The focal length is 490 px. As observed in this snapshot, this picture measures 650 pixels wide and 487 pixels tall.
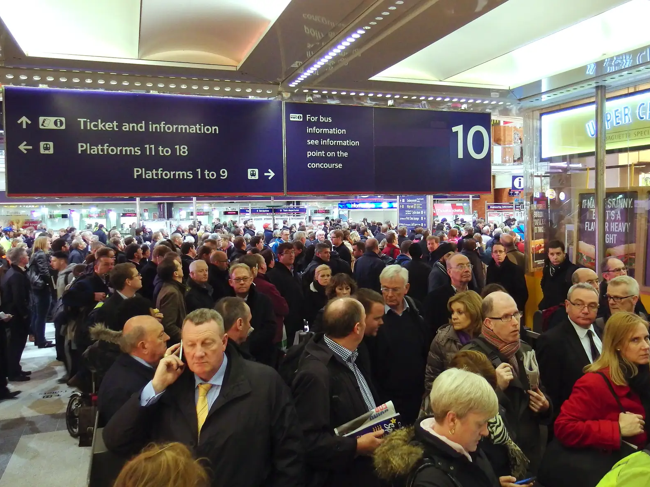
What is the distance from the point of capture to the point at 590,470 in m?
2.57

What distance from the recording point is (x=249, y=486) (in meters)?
2.19

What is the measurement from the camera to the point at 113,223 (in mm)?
27458

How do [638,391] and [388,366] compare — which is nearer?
[638,391]

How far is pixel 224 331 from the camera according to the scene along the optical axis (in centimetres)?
250

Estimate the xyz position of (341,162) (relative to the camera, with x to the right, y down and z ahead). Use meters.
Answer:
(0.15, -0.74, 4.46)

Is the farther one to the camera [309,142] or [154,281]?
[154,281]

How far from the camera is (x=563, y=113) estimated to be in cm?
639

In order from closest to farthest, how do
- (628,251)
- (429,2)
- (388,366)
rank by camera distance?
(429,2) → (388,366) → (628,251)

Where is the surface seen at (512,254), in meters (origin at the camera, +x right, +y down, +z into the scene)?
(2.88, 0.16, 7.43)

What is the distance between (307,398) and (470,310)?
1.52 meters

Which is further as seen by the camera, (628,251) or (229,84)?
(628,251)

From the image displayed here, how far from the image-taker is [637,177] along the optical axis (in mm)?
6001

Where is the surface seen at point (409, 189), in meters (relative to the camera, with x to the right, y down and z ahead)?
(0.81, -0.52, 4.67)

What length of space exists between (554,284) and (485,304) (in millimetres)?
3202

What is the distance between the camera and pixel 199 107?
4076mm

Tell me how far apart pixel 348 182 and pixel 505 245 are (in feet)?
13.2

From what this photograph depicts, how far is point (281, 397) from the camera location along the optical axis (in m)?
2.36

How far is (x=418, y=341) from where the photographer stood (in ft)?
12.6

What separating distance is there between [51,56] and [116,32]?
0.49m

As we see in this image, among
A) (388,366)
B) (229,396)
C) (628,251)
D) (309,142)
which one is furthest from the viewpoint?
(628,251)

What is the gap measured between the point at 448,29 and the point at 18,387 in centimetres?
721

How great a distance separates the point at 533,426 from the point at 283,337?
10.3 ft
